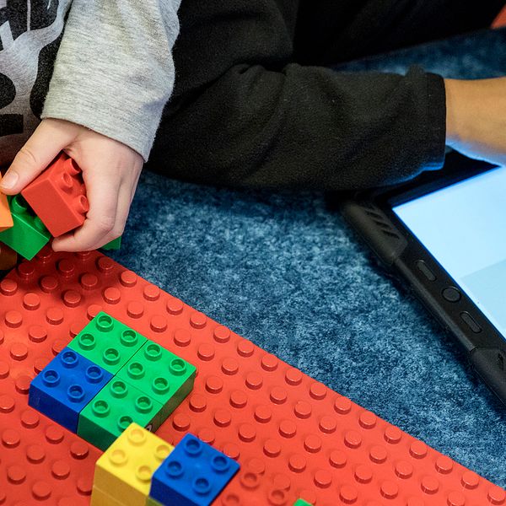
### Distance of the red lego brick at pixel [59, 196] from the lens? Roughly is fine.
59 cm

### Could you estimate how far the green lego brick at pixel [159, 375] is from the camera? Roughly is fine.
59 cm

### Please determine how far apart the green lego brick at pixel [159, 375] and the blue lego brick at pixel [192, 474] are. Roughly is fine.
7 cm

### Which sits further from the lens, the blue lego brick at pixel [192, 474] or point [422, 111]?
point [422, 111]

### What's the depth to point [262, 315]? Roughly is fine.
67 cm

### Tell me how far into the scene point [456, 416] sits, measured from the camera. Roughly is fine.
65 cm

